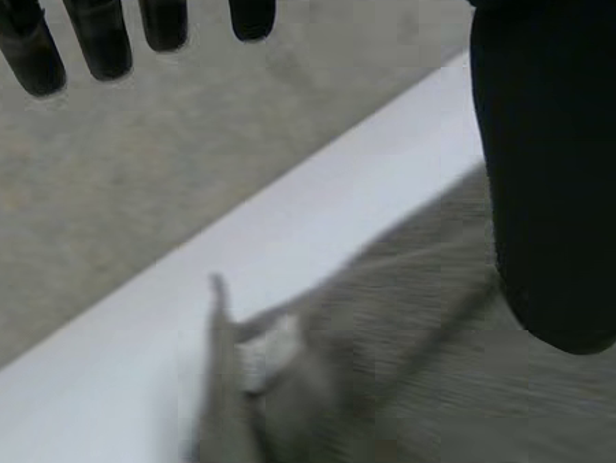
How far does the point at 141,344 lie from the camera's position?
0.452m

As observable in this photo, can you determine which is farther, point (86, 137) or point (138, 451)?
point (86, 137)

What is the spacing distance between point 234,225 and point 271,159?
0.107 m

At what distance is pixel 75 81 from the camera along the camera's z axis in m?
0.539

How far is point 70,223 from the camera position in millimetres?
560

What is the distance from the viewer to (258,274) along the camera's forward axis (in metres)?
0.464

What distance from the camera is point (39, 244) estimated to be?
54.9cm

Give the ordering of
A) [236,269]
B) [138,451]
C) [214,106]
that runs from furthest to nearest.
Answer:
[214,106]
[236,269]
[138,451]

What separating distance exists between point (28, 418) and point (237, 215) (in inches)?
11.55

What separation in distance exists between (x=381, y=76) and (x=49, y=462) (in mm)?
566

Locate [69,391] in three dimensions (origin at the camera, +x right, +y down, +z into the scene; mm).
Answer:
(-200, 134, 436)

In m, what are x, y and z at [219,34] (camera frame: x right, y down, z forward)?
(-0.100, -0.223, 0.599)

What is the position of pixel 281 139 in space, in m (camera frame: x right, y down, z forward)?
(-0.033, -0.112, 0.652)

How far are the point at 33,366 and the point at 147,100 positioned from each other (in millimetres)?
301

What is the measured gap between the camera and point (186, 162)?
605 mm

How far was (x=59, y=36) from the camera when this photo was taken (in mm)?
523

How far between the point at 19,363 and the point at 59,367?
8.9cm

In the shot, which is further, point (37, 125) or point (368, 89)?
point (368, 89)

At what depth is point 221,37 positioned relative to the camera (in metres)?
0.599

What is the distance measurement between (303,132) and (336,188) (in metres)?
0.143

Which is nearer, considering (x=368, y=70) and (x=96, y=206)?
(x=96, y=206)

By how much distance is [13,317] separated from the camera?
54.9 centimetres

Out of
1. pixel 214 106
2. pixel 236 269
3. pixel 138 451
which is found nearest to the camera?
pixel 138 451
